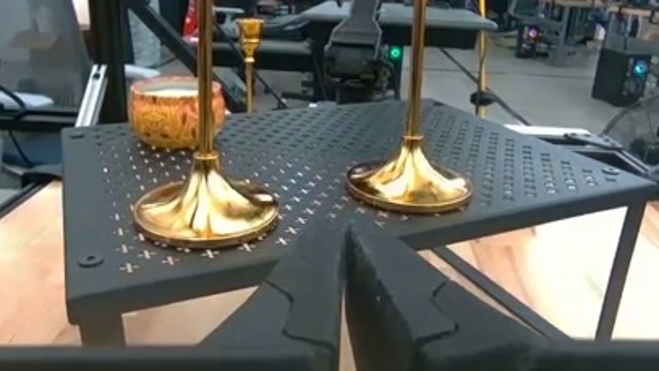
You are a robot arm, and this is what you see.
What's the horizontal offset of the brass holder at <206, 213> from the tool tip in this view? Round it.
Roughly 2 inches to the left for the brass holder at <206, 213>.
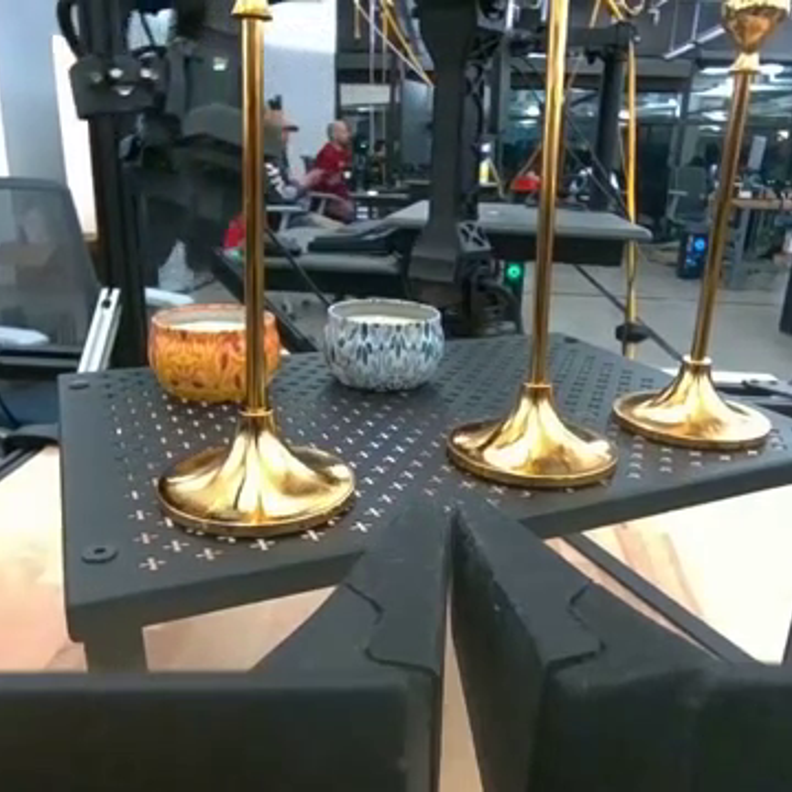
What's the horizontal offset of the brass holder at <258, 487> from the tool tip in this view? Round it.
Roughly 2 inches to the left for the brass holder at <258, 487>.
